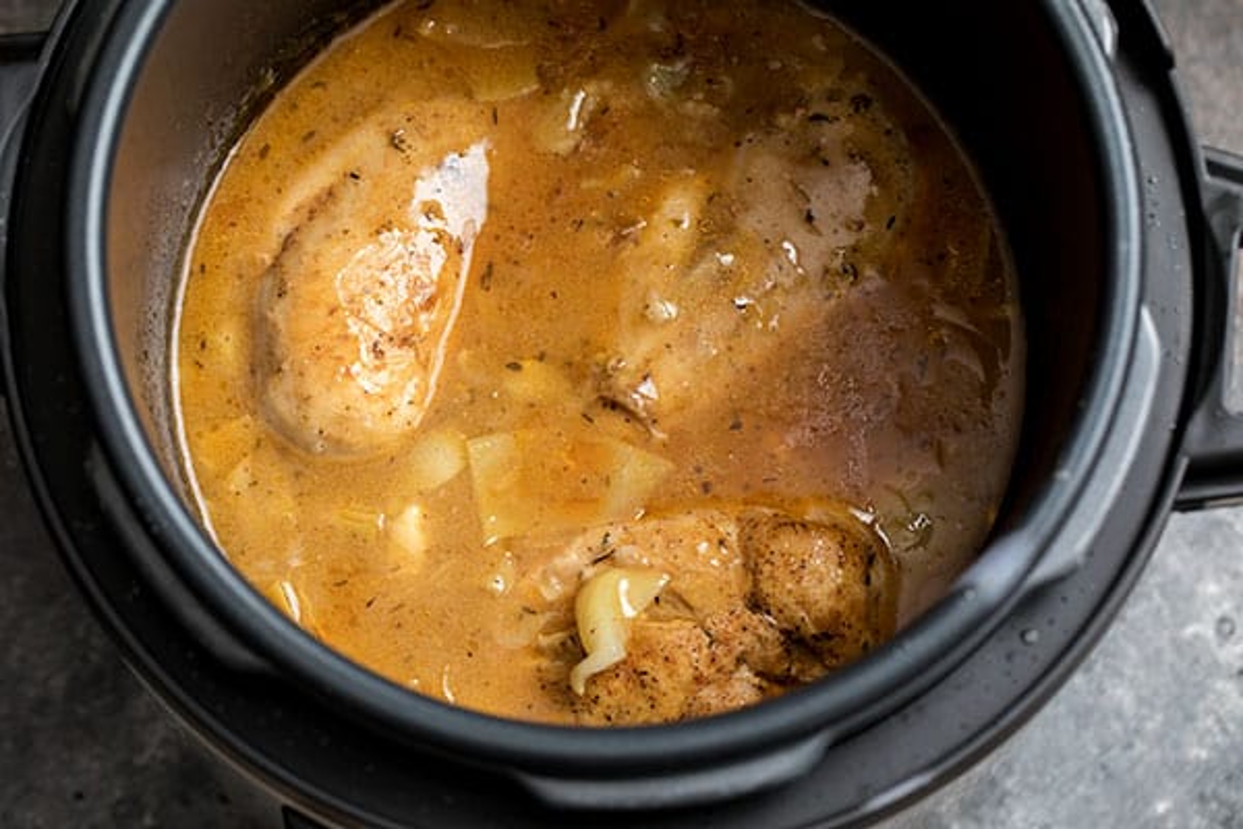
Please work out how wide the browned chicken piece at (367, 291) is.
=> 1.9 inches
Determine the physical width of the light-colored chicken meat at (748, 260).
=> 2.2 inches
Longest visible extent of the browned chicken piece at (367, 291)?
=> 3.7 inches
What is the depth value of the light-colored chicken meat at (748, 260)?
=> 28.1 inches
